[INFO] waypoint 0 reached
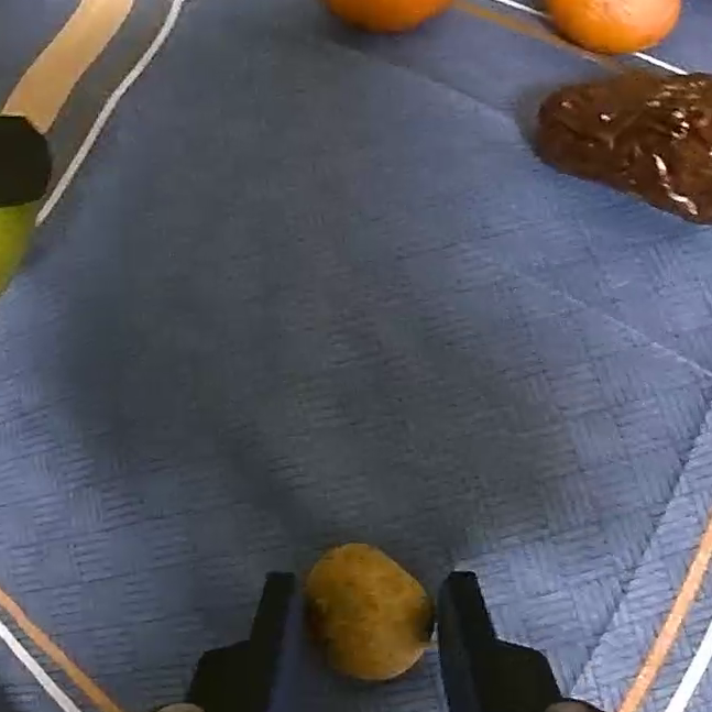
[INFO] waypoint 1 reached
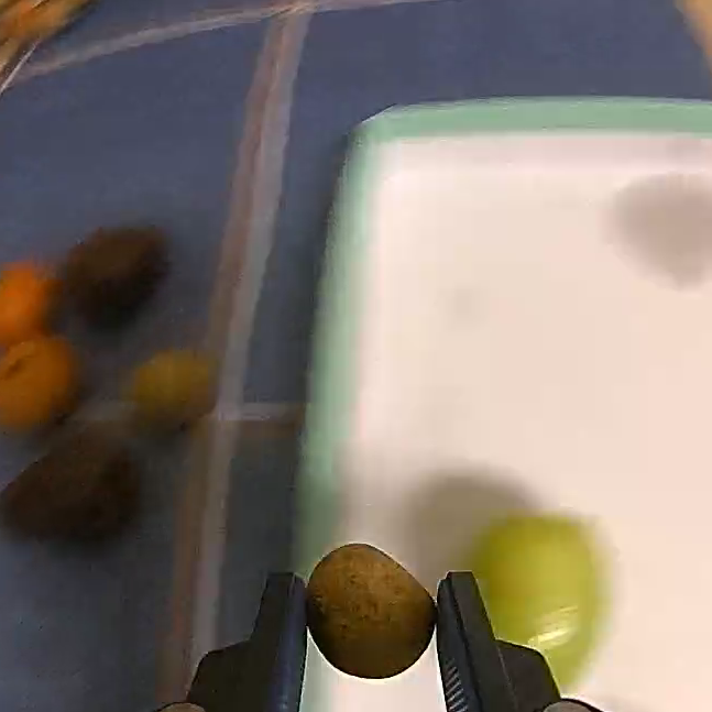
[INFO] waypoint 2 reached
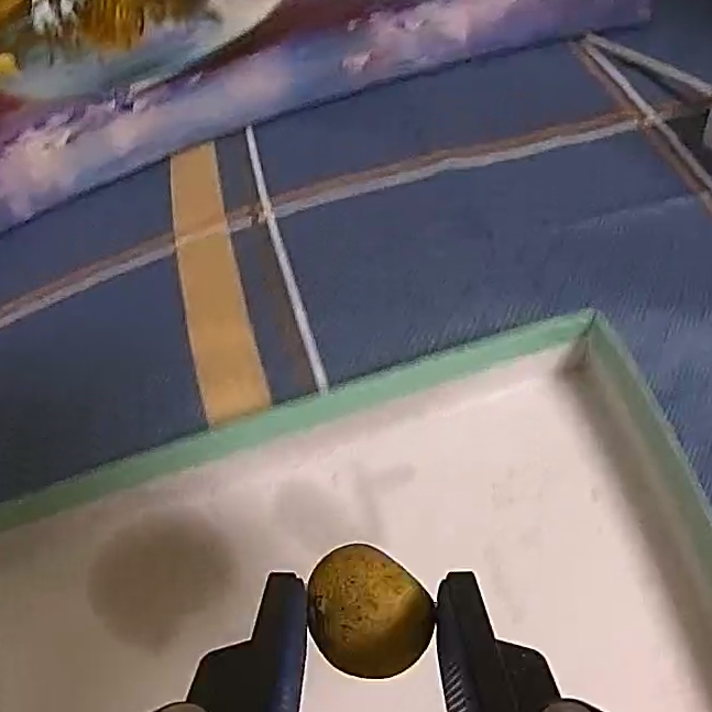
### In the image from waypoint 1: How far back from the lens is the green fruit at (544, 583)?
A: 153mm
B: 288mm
A: 153mm

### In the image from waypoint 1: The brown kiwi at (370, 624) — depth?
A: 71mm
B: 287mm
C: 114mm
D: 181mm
C: 114mm

